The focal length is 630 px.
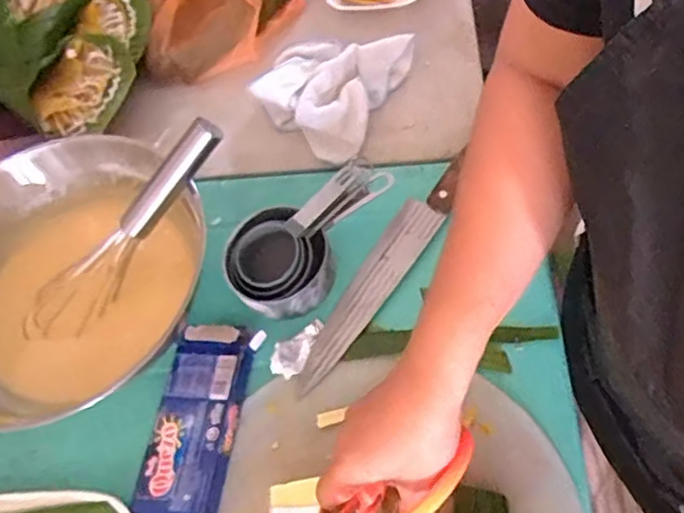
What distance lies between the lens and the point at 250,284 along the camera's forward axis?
0.533m

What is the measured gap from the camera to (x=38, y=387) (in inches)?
23.42

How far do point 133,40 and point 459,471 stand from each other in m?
0.560

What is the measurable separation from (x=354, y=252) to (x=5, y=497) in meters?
0.328

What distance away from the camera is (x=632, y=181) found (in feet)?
0.771

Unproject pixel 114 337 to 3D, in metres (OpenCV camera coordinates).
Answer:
(-0.209, 0.072, 0.625)

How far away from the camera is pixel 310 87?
0.591 meters

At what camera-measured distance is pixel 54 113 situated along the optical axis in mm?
633

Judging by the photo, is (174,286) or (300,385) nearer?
(300,385)

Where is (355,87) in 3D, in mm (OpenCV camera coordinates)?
(14, -167, 600)

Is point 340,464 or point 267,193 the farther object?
point 267,193

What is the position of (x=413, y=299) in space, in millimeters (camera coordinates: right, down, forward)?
(64, 35, 548)

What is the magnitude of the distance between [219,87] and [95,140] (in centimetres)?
15.7

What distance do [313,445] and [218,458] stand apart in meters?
0.070

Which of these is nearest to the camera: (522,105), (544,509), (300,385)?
(522,105)

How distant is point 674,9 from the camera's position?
0.652 feet

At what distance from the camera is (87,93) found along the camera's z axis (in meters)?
0.655

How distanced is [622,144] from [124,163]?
18.40 inches

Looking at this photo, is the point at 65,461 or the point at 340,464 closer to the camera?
the point at 340,464

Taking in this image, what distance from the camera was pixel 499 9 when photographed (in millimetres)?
1748

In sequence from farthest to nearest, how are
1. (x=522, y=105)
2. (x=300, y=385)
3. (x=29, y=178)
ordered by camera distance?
1. (x=29, y=178)
2. (x=300, y=385)
3. (x=522, y=105)

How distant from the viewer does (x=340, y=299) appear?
55.8cm

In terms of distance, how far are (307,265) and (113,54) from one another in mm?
335
